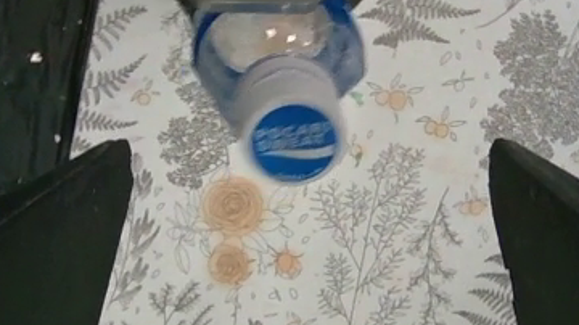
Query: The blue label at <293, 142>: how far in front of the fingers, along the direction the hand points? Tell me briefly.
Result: 1.6 cm more.
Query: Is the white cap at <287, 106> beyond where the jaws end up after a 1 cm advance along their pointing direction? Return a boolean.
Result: true
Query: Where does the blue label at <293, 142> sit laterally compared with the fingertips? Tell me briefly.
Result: From here, 0.4 cm to the left.
